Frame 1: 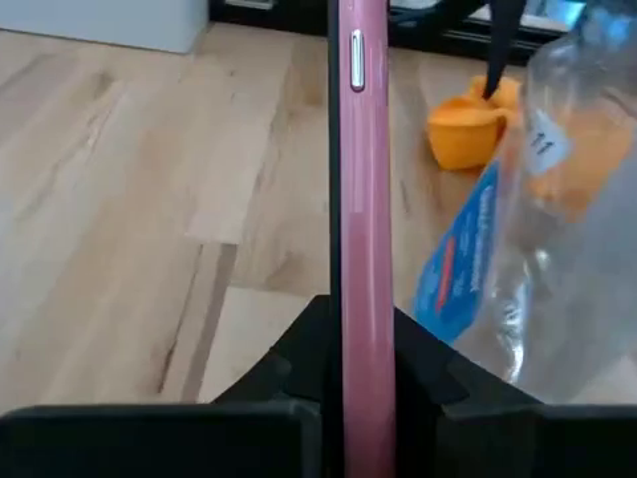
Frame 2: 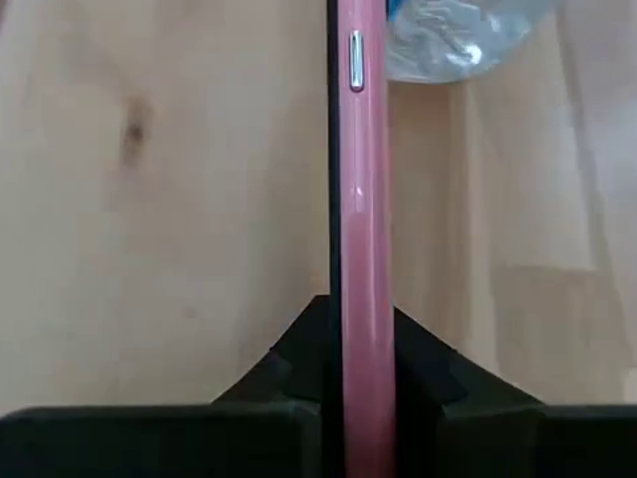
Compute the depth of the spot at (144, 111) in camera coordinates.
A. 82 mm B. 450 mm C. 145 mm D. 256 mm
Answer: C
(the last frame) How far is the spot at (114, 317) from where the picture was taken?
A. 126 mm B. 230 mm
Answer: A
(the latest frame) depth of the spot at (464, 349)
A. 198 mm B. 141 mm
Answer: B
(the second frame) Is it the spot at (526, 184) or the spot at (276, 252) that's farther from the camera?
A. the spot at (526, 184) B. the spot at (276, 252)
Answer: A
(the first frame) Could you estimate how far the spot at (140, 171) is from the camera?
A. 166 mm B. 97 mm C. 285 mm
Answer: C
